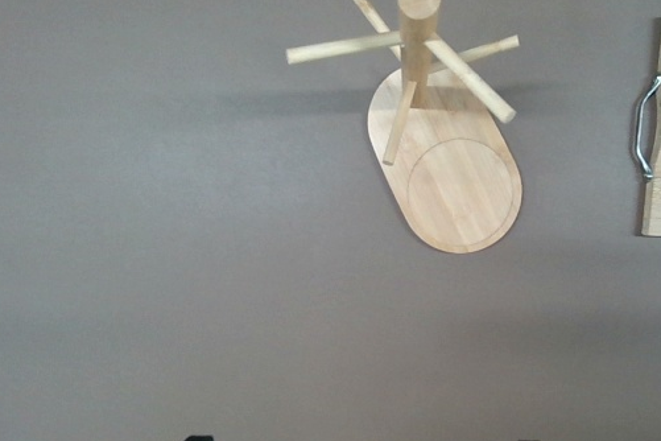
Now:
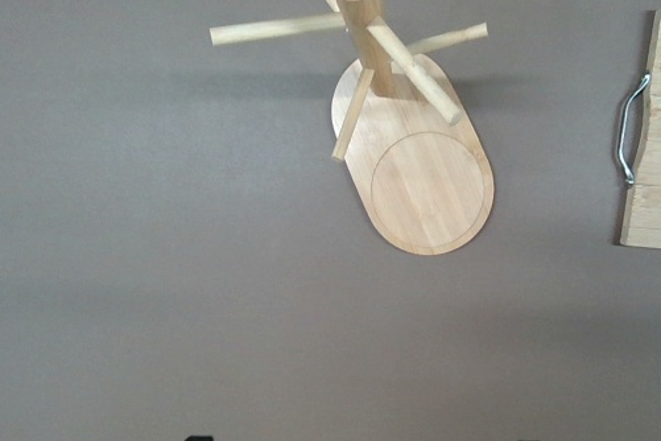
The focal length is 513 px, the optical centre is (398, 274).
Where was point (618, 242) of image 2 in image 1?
[640, 233]
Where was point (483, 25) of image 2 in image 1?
[514, 37]
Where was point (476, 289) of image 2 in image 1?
[509, 284]
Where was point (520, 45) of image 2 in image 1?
[539, 55]
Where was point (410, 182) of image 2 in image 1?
[444, 186]
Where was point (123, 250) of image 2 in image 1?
[175, 261]
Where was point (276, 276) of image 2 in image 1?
[320, 280]
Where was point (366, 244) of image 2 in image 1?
[403, 246]
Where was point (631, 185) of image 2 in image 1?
[649, 179]
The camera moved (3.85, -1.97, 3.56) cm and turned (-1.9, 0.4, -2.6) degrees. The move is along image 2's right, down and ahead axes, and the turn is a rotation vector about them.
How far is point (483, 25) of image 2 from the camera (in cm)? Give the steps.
Match in image 1: (514, 37)
Lens distortion: small
Corrected for the turn = (514, 37) rotated by (1.9, -0.4, 2.6) degrees = (523, 22)
Disparity in x = 523 - 483 = 40 px
Pixels from centre = 523 - 398 = 125 px
Depth = (focal length * move right - pixels from centre * move ahead) / disparity = (513 * 3.85 - 125 * 3.56) / 40 = (1975.05 - 445) / 40 = 1530.05 / 40 = 38.3 cm
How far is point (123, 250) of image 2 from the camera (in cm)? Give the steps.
Match in image 1: (175, 261)
Lens distortion: small
Corrected for the turn = (175, 261) rotated by (1.9, -0.4, 2.6) degrees = (172, 234)
Disparity in x = 172 - 123 = 49 px
Pixels from centre = 172 - 398 = -226 px
Depth = (focal length * move right - pixels from centre * move ahead) / disparity = (513 * 3.85 - (-226) * 3.56) / 49 = (1975.05 - (-804.56)) / 49 = 2779.61 / 49 = 56.7 cm
